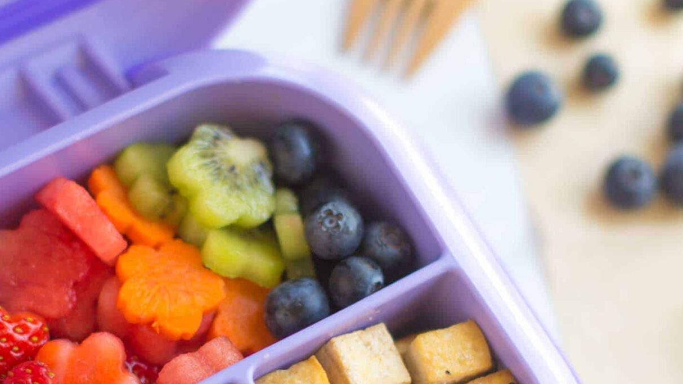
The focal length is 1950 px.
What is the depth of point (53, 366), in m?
0.416
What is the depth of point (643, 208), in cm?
47.6
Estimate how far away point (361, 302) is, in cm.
41.1
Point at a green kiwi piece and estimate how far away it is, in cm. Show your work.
Location: (223, 178)
Edges: (187, 141), (265, 220)
Apparent span = √((265 - 187)² + (220 - 141)²) = 111 px
True span ≈ 2.4 cm
Distance = focal length · true span / apparent span = 1950 · 2.4 / 111 = 42.2 cm
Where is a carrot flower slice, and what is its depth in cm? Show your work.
Location: (167, 288)
Edges: (115, 266), (215, 306)
Apparent span = √((215 - 115)² + (306 - 266)²) = 108 px
True span ≈ 2.3 cm
Distance = focal length · true span / apparent span = 1950 · 2.3 / 108 = 41.5 cm
